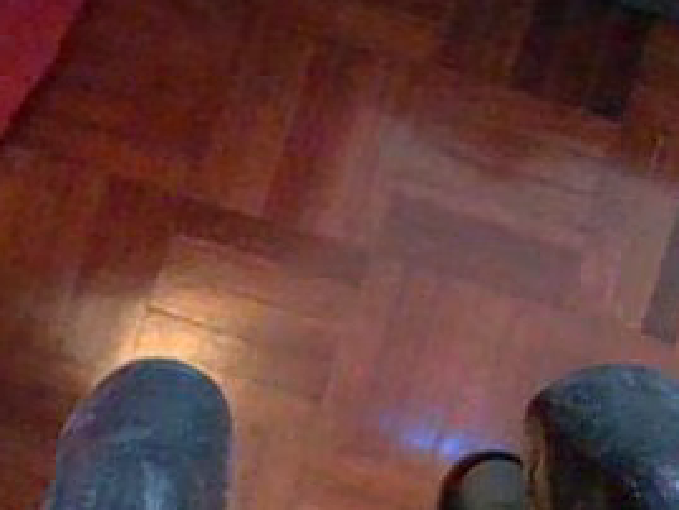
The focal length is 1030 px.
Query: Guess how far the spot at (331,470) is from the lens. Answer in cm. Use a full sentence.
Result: The camera sees the spot at (331,470) at a depth of 65.8 centimeters.
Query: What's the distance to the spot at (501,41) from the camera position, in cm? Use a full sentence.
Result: The spot at (501,41) sits 68.2 centimeters from the camera.
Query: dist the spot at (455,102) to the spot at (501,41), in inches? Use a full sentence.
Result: A string stretched from the spot at (455,102) to the spot at (501,41) would measure 1.9 inches.
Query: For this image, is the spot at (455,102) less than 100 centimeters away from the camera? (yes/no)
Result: yes
